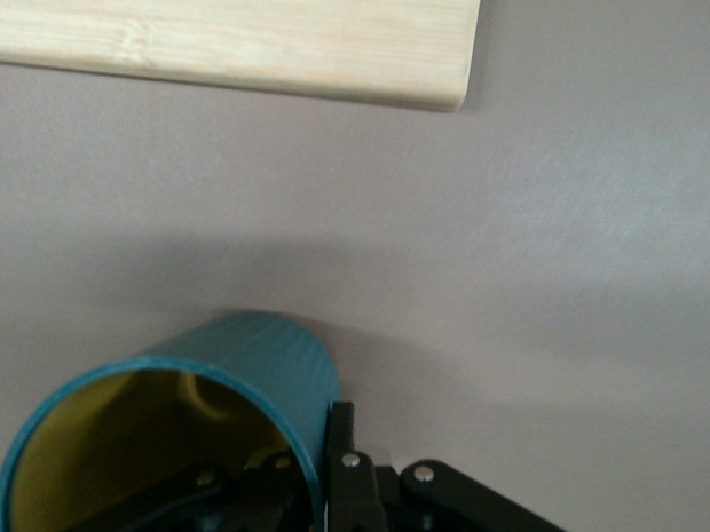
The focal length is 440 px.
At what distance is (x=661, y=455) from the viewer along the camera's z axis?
0.189 meters

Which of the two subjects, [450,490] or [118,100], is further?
[118,100]

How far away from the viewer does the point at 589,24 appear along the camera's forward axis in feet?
0.590

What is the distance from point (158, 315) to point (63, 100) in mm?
108

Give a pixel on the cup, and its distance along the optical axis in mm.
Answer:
(263, 366), 129 mm

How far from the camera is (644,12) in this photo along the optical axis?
0.582ft

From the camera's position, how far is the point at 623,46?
0.179 m

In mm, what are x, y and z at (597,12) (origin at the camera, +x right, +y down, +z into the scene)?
(99, -104, 179)

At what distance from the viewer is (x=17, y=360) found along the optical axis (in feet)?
0.700

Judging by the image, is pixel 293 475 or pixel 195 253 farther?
pixel 195 253

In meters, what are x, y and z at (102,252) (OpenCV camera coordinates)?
(-0.118, -0.006, 0.205)

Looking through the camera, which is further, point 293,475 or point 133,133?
point 133,133

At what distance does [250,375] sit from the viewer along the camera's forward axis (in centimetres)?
11.5

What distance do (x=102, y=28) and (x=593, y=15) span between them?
20.1 cm

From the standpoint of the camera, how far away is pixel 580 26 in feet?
0.591

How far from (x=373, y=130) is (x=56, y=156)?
5.79 inches

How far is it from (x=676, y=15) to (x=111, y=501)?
28.0 centimetres

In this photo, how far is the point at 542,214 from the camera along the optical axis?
187 millimetres
